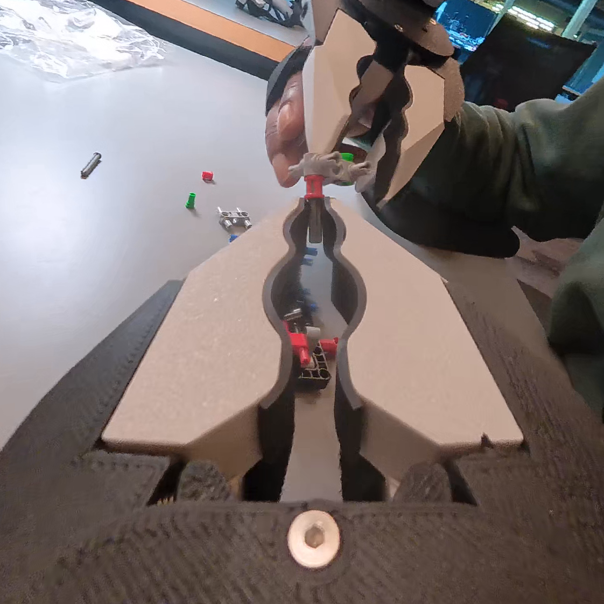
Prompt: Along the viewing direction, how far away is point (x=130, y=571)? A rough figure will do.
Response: 0.05 m

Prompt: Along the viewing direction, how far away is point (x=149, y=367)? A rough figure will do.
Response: 0.08 m

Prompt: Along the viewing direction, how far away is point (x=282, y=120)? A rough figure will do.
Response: 0.20 m

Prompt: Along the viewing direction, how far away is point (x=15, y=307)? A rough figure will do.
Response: 0.21 m

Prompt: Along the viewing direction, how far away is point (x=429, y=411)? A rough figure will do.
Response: 0.07 m

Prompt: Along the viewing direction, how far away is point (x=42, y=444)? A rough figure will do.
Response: 0.07 m

